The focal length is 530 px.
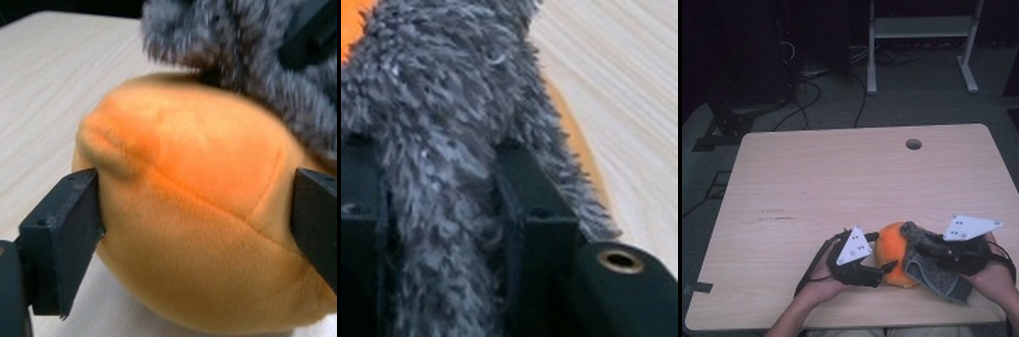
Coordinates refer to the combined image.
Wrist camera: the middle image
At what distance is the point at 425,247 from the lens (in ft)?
0.258

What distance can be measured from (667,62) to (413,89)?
0.824ft

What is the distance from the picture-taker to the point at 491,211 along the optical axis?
85 mm

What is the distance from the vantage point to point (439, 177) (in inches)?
3.28

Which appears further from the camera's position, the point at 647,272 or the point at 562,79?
the point at 562,79

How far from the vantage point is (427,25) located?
0.282 feet

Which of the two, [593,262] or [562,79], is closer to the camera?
[593,262]

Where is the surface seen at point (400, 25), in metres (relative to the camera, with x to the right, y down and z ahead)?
(-0.018, -0.024, 0.085)

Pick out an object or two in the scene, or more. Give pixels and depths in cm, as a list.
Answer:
- grey fuzzy cloth (432, 86): 8.6 cm

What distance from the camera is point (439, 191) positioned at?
0.082 meters

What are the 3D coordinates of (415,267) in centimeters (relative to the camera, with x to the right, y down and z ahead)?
(-1.4, 1.5, 7.8)

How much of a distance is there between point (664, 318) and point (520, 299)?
20 millimetres

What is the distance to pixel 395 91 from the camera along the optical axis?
0.084 metres

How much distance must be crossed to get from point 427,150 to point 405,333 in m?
0.028

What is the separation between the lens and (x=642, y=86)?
296 millimetres

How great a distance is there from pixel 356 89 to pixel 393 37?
0.41 inches

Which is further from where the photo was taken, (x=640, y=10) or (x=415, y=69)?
(x=640, y=10)

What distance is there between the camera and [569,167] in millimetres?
109
